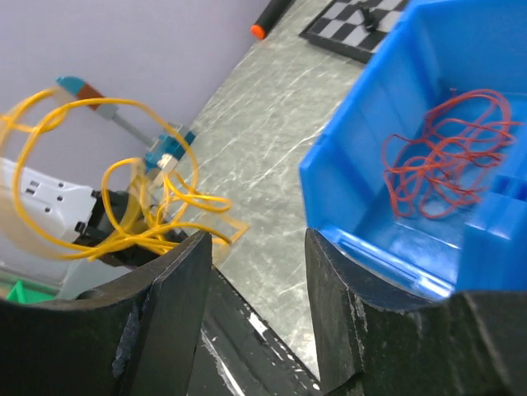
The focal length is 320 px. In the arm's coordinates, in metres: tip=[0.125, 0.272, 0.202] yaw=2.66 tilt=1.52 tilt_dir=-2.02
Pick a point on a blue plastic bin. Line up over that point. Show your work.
Blue plastic bin: pixel (465, 45)
Going straight down, the gripper lands at: (398, 328)
Gap right in the image ≈ 0.137 m
Gap up in the image ≈ 0.222 m
Image right, in the arm's axes = (cos(yaw), sin(yaw)) = (cos(2.66), sin(2.66)) = (-0.886, 0.463)
Image up, in the arm's axes = (-sin(yaw), cos(yaw)) = (-0.463, -0.886)
Move = gap right · image right + gap up · image up = 0.137 · (-0.886, 0.463) + 0.222 · (-0.463, -0.886) = (-0.224, -0.133) m
Goal = tip + move = (0.125, 0.272) + (-0.224, -0.133) = (-0.099, 0.139) m
Distance to move = √((-0.224)² + (-0.133)²) = 0.261 m
Lined up before moving (within 0.02 m)? 0.261 ≥ 0.02, so no
